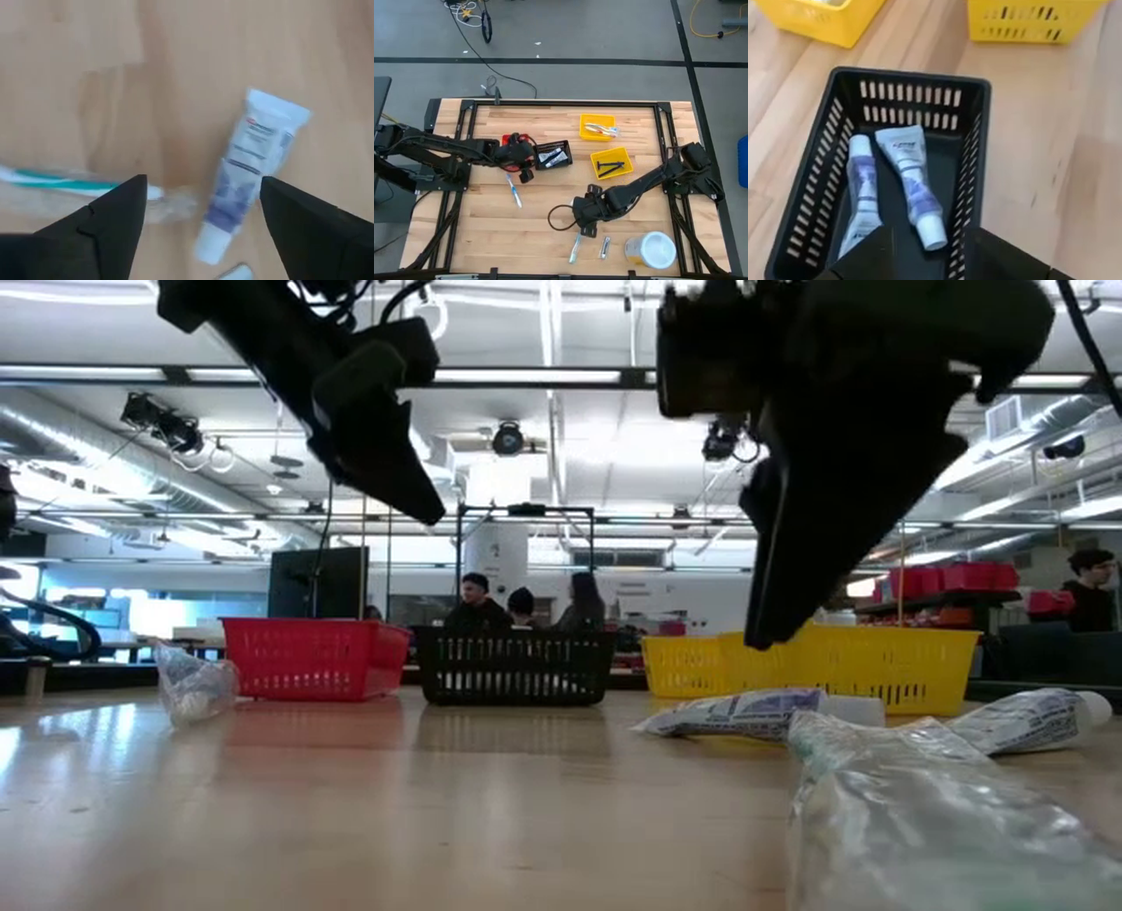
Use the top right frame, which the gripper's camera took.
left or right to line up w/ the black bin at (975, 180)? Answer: Right, judging by the image.
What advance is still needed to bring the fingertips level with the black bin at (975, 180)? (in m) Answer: Close to 0.100 metres.
